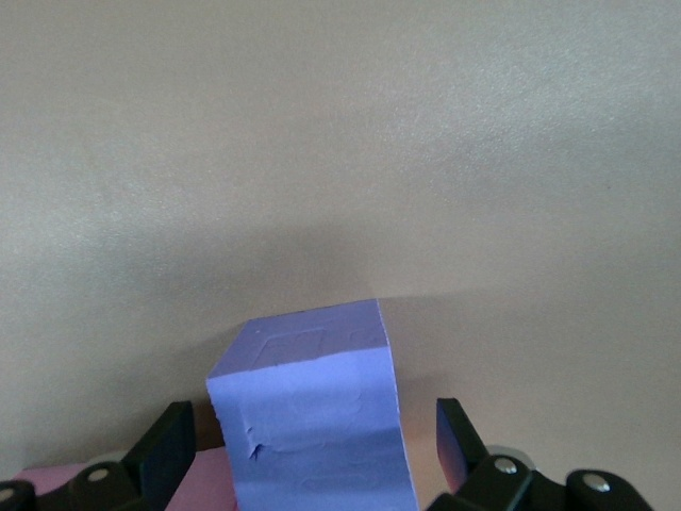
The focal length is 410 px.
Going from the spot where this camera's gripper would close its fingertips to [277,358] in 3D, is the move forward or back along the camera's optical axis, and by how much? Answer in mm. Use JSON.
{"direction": "back", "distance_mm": 27}

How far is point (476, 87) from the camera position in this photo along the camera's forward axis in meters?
0.171

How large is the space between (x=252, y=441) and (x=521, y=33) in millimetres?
186

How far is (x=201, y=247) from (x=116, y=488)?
4.13 inches

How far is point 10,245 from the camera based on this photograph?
18.7 centimetres

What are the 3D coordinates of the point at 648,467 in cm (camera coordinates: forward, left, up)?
(19.5, -14.6, -10.1)

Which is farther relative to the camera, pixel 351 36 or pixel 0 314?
pixel 0 314

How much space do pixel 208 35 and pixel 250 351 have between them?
0.131 metres

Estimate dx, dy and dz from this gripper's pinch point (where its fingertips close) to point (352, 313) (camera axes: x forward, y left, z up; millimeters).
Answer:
(6, -15, 37)

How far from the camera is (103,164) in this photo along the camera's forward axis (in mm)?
180

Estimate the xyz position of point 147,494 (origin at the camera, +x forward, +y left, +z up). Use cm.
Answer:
(11.2, 5.4, -6.5)

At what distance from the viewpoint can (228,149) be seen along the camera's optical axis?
0.581 ft

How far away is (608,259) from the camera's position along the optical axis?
0.590ft

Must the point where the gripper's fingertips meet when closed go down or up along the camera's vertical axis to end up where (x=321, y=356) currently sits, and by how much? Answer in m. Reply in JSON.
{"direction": "up", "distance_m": 0.028}

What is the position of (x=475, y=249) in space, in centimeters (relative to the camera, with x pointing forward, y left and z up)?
(18.1, -5.8, 0.3)

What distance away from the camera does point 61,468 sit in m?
0.204

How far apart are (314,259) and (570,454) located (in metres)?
0.154

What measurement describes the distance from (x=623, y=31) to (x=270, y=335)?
7.37 inches

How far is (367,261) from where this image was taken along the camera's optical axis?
0.183 metres

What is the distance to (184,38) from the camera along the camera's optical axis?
171mm

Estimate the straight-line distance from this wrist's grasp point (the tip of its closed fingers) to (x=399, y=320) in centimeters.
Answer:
5.3

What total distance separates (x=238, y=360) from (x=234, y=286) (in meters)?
0.051

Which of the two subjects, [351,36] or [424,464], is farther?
[424,464]

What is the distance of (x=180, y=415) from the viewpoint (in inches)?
5.36

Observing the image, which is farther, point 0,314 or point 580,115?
point 0,314
